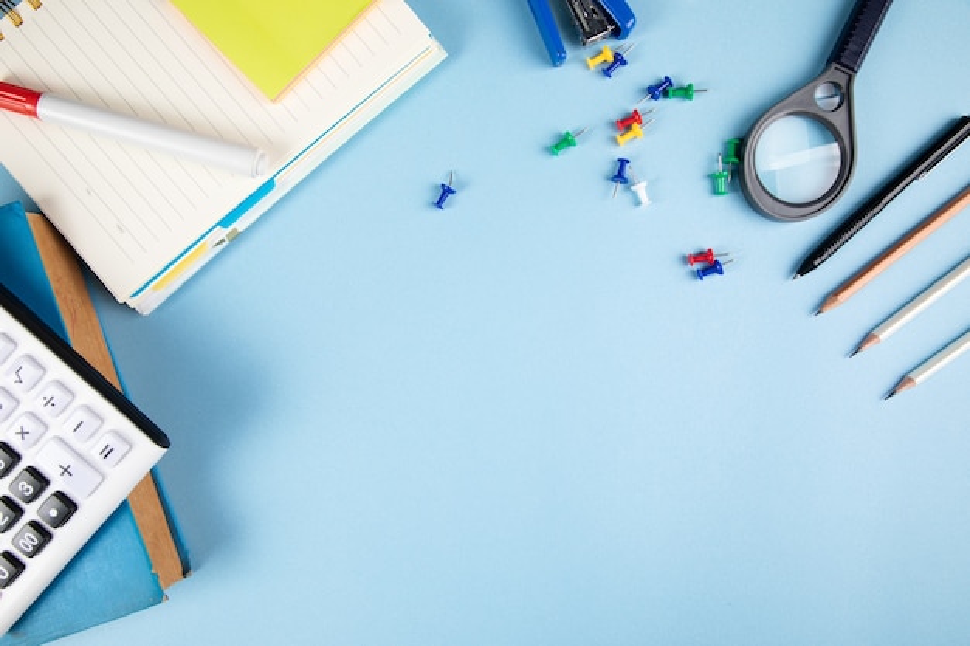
So how far away from us is the magnifying glass lens at (x=797, y=158) in this picture? (Unit: centimeters) Number only.
Answer: 57.7
So how far away from us is the calculator button at (x=68, y=468) in this picture? (Unit: centimeters) Number only.
Answer: 49.6
So how far away from us is pixel (x=749, y=383) in this picture? (Unit: centimeters) Number only.
Answer: 59.0
So how far away from us is pixel (x=254, y=183) in this picture? (Unit: centimeters) Number only.
Answer: 54.9
So how far away from us is pixel (x=34, y=513) in this picture? (Unit: centimeters) Number only.
Answer: 49.6
So how far away from us is pixel (x=515, y=245) in this picture? (Unit: centimeters) Number only.
Answer: 58.2
Work out how far the calculator button at (x=68, y=468) is from the magnifying glass lens at (x=797, y=158). (Unit: centimeters) Number only.
Answer: 36.5
What is the true 3D distance from pixel (x=749, y=383) to pixel (x=515, y=245)? (Unit: centimeters) Number only.
Answer: 13.6
